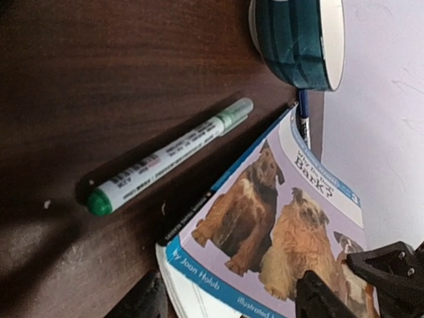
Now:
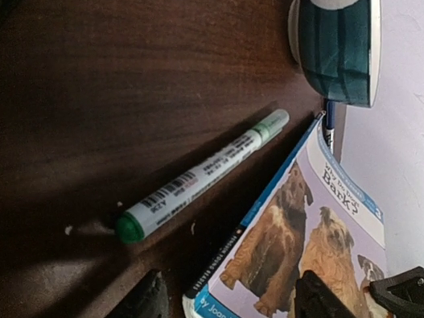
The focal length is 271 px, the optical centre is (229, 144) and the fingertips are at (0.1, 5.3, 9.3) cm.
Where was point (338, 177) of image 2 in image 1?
[311, 164]
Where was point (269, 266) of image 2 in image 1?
[240, 232]
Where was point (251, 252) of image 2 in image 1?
[222, 216]
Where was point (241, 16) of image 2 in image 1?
[198, 14]
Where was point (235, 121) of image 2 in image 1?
[197, 109]
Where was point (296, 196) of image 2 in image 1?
[267, 174]
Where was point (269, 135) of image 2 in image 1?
[232, 122]
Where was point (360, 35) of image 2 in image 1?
[311, 22]
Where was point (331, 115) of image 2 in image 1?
[304, 105]
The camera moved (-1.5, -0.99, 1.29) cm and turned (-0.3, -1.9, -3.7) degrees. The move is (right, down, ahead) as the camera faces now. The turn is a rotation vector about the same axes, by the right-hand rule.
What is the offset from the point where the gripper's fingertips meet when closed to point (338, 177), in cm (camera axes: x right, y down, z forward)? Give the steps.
Same point in image 1: (311, 164)
Lens distortion: too large to triangulate
Depth by eye ≈ 25.8 cm
Right of the camera ≈ 11.1 cm
Down from the camera ≈ 3.4 cm
From the fingertips = (right, down, depth) - fingertips = (11.1, 3.4, 25.8) - (0.1, 5.3, 9.3) = (11.0, -1.9, 16.5) cm
If I closed now, would that point be between the fingertips? no
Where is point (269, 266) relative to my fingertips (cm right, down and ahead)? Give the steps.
Same point in image 1: (240, 232)
Lens distortion: too large to triangulate
Depth by eye ≈ 13.3 cm
Right of the camera ≈ 2.1 cm
Down from the camera ≈ 6.5 cm
From the fingertips = (right, down, depth) - fingertips = (2.1, 6.5, 13.3) - (0.1, 5.3, 9.3) = (2.0, 1.2, 4.0) cm
If I closed now, would that point be between the fingertips? no
